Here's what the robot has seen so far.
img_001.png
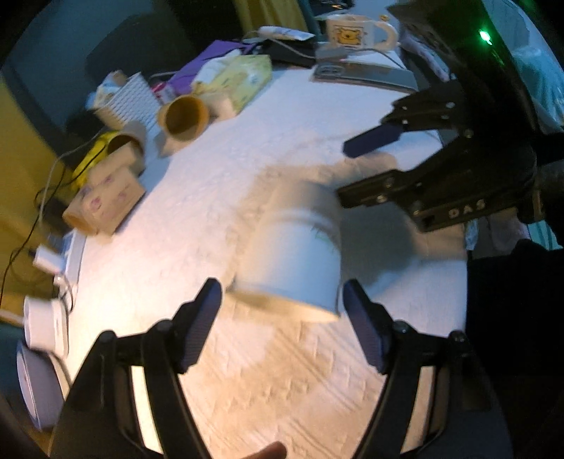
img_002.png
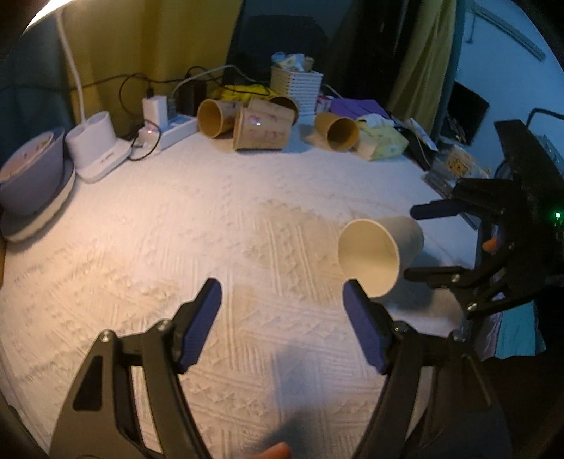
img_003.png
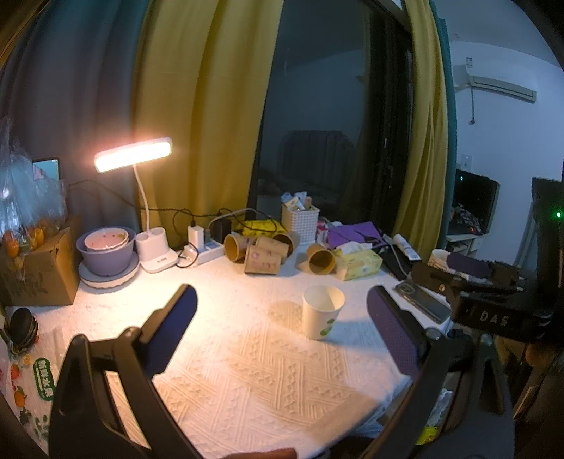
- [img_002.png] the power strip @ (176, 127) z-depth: 31.6 centimeters
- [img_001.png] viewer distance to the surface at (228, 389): 13.8 centimeters
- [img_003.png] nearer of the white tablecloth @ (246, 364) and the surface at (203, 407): The surface at (203, 407)
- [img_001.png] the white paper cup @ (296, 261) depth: 10.6 centimeters
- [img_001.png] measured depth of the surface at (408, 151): 19.7 centimeters
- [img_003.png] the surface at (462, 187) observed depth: 134.6 centimeters
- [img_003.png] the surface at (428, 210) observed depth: 102.1 centimeters
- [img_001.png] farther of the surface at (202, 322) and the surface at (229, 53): The surface at (229, 53)
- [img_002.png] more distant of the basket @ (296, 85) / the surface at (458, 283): The basket @ (296, 85)
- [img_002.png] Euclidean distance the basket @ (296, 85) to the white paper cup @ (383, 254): 42.2 centimeters
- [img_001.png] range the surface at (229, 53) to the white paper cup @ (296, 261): 36.5 centimeters
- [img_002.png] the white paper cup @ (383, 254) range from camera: 18.7 centimeters
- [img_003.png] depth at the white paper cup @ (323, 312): 30.8 centimeters
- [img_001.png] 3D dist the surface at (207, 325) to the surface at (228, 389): 9.8 centimeters
